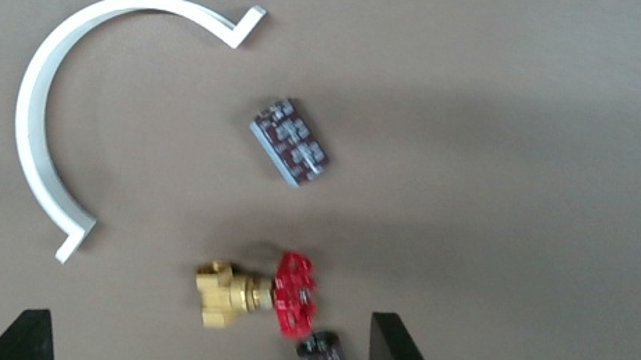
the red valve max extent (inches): 1.9
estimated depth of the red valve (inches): 12.4
